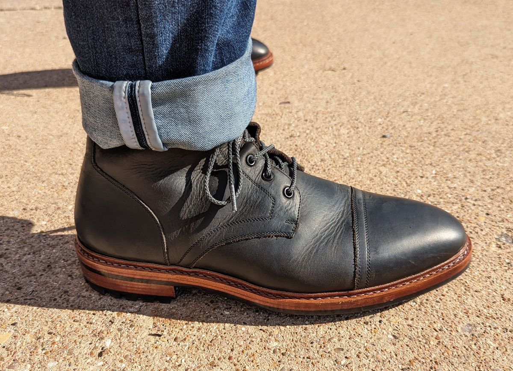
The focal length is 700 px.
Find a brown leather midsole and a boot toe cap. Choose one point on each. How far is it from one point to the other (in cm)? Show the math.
Brown leather midsole: at (250, 292), depth ≈ 55.4 cm
Boot toe cap: at (408, 237), depth ≈ 55.3 cm
Offset in the image plane ≈ 13.3 cm
Depth offset = 55.4 - 55.3 = 0.1 cm
Total distance = √(offset in the image plane² + depth offset²) = √(13.3² + 0.1²) = 13.3 cm
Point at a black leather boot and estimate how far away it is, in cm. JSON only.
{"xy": [253, 230], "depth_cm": 53.7}
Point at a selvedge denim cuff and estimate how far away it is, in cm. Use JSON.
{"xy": [169, 109], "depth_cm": 48.4}
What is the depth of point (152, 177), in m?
0.519
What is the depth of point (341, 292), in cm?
54.6
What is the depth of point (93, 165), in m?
0.530
